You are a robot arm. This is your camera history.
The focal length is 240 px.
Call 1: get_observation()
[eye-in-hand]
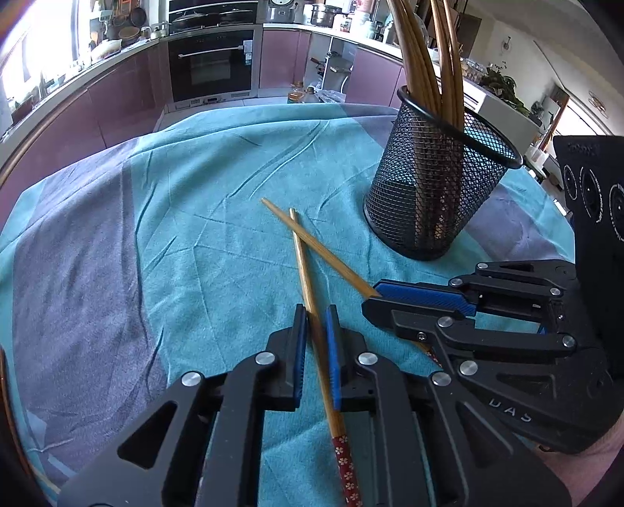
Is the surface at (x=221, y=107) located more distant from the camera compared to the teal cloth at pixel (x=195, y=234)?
Yes.
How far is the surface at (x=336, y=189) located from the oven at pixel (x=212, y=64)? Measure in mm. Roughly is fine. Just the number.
2226
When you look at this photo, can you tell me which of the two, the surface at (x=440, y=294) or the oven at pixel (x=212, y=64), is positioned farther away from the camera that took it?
oven at pixel (x=212, y=64)
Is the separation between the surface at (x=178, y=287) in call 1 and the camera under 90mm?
No.
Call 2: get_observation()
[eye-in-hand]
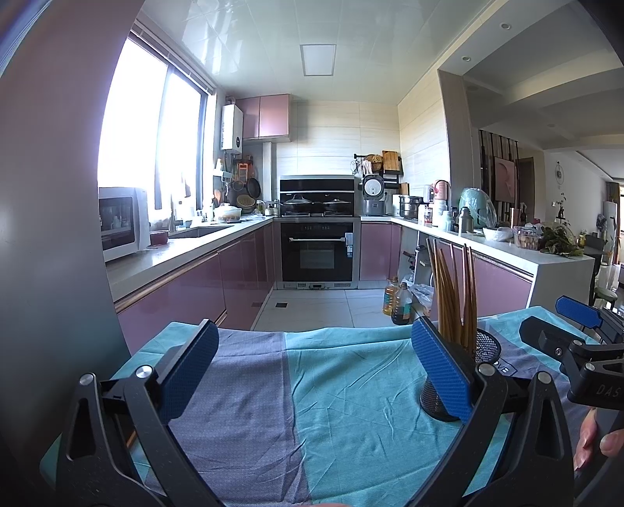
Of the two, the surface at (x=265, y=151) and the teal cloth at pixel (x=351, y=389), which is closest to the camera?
teal cloth at pixel (x=351, y=389)
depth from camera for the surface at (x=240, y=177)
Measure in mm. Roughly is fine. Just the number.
2634
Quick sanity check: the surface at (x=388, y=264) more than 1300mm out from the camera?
Yes.
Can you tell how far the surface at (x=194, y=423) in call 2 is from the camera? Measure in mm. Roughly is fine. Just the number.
207
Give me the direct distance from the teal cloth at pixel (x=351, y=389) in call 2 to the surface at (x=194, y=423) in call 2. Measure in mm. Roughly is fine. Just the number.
211
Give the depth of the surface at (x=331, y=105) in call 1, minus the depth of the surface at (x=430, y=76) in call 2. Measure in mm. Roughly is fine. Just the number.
-1284
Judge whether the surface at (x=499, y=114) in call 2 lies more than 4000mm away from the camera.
No.
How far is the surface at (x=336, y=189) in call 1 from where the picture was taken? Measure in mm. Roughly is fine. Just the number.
187
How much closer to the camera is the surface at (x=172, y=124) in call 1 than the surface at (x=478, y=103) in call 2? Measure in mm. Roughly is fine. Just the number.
428
